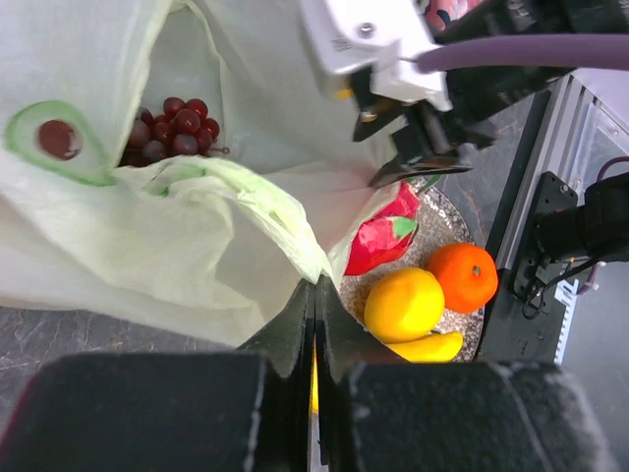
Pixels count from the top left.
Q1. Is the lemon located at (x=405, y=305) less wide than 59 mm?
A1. No.

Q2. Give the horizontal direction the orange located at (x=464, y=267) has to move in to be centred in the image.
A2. left

